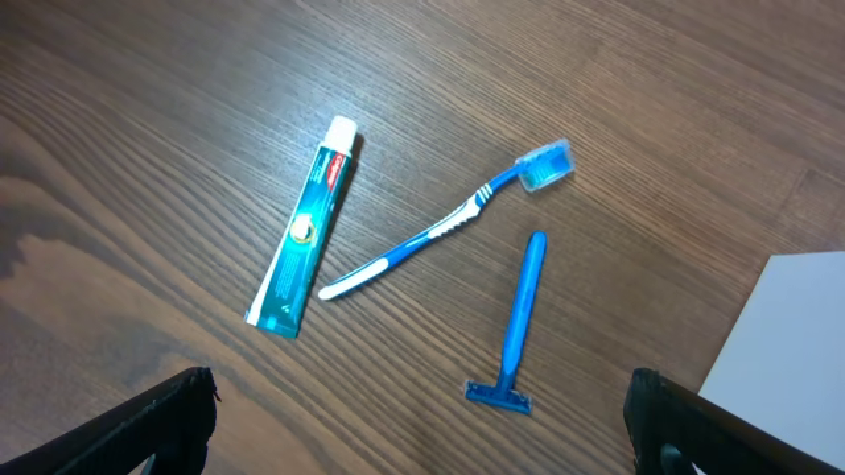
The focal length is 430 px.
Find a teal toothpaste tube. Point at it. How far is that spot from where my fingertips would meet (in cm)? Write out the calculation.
Where the fingertips would meet: pixel (418, 390), depth ~ 9.5 cm
Teal toothpaste tube: pixel (273, 314), depth ~ 27.3 cm
Forward = object depth - fingertip depth = 27.3 - 9.5 = 17.8 cm
Right of the fingertips ~ -9.4 cm
Down from the fingertips ~ 1.5 cm
Distance = sqrt(forward**2 + right**2 + down**2) = sqrt(17.8**2 + (-9.4)**2 + 1.5**2) = 20.2 cm
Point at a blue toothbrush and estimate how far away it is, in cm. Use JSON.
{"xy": [544, 165], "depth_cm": 27.7}
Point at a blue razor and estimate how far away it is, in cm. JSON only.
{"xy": [499, 396], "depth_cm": 26.3}
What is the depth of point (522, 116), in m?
0.292
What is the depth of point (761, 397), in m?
0.226
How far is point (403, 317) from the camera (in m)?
0.279
